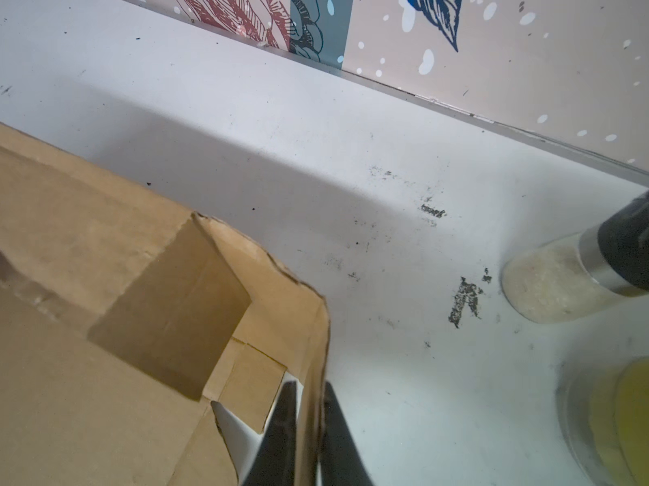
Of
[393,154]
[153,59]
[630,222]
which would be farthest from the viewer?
[153,59]

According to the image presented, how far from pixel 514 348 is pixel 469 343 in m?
0.04

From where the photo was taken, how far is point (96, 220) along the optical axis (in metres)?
0.10

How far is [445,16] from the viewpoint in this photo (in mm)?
325

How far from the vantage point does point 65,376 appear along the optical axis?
8.19 inches

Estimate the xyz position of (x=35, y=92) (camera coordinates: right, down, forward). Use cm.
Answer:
(-36.6, -17.8, 31.8)

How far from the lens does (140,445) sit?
0.647ft

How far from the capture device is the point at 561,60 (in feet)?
1.05

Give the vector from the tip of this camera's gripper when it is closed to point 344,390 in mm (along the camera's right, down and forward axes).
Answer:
(24, 65, 134)

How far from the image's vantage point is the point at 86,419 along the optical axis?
0.20 m

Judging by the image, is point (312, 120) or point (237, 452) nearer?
point (237, 452)

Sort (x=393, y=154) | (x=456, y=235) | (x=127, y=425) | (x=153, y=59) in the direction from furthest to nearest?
(x=153, y=59), (x=393, y=154), (x=456, y=235), (x=127, y=425)

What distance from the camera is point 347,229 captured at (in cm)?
28.6

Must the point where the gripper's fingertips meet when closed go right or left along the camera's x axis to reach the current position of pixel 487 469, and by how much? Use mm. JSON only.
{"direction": "right", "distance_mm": 131}

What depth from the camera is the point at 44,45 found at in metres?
0.35

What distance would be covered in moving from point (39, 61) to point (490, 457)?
0.65 meters

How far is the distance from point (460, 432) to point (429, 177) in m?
0.23

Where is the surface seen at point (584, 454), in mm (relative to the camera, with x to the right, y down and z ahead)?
(196, 151, 223)

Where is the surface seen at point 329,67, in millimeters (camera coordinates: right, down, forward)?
(7, -249, 411)

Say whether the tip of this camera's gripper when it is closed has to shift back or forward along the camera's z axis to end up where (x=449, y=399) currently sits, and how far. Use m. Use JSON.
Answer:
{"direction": "forward", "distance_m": 0.140}

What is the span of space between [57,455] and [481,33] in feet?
1.80

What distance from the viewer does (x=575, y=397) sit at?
236 millimetres

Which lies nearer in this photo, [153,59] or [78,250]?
[78,250]

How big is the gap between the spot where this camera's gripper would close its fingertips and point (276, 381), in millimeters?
124

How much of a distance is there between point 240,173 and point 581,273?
0.31 m

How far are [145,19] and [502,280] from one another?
0.57 meters

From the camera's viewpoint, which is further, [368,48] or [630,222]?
[368,48]
